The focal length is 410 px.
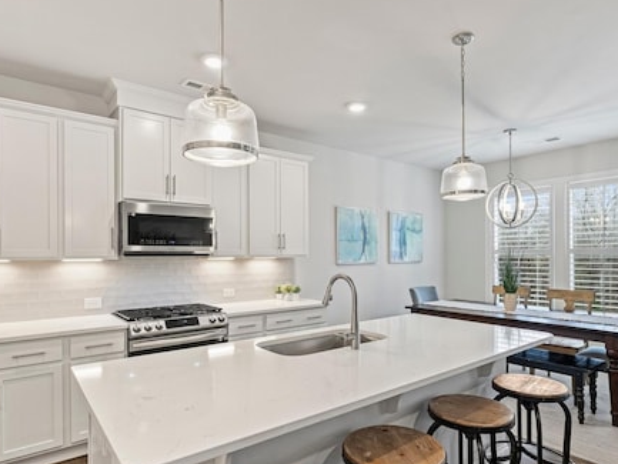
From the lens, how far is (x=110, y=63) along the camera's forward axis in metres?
3.00

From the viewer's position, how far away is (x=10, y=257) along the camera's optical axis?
9.52 ft

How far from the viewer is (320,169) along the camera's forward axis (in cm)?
509

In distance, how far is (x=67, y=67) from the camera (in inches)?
121

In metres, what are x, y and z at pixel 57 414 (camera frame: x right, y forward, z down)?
(-1.65, 2.72, 1.21)

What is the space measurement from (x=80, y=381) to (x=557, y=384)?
2.37 meters

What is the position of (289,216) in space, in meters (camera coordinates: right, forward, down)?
(-0.20, 4.36, -0.15)

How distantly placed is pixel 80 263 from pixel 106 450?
2.40m

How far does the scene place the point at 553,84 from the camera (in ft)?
10.8

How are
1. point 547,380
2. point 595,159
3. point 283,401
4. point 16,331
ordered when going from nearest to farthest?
point 283,401
point 547,380
point 16,331
point 595,159

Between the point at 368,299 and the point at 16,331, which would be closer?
the point at 16,331

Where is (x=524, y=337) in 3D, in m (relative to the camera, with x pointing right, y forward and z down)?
(1.25, 2.32, 0.62)

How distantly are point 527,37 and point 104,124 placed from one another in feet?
9.93

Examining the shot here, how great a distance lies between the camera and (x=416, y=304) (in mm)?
4937

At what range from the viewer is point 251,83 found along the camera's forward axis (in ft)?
11.0

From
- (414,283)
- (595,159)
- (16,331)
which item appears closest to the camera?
(16,331)

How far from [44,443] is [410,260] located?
4.76 metres

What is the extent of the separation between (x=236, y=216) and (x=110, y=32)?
1780 mm

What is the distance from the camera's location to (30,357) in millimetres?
2673

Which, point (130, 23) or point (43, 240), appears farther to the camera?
point (43, 240)

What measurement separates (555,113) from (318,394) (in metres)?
3.81

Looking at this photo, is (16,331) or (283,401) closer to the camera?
(283,401)

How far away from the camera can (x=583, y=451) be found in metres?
2.75
